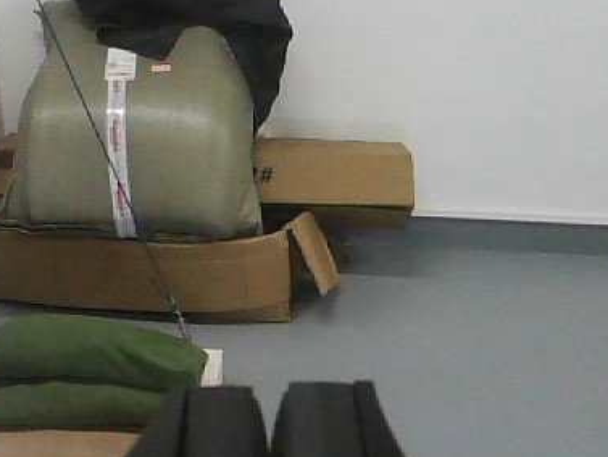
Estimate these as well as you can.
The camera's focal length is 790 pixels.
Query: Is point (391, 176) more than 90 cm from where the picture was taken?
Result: yes
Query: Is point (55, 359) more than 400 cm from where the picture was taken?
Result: no
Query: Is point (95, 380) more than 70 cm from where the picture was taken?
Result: yes
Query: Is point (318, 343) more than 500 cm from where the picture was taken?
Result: no
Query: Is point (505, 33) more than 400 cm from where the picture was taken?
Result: no
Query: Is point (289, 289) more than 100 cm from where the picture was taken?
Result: yes
